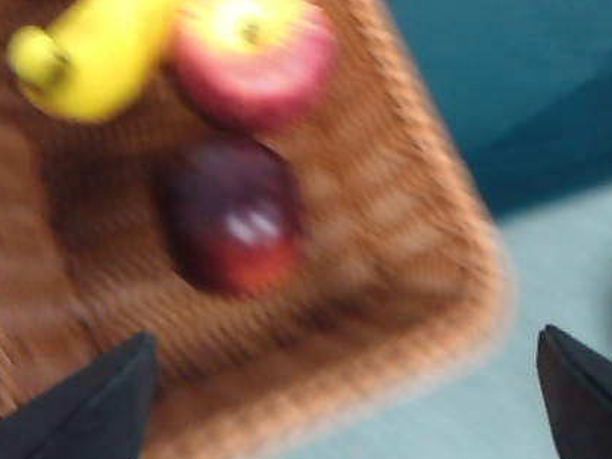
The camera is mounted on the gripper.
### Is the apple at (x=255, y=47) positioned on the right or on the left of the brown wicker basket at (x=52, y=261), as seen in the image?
right

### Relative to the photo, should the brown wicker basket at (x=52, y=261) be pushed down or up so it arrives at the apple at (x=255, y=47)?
up

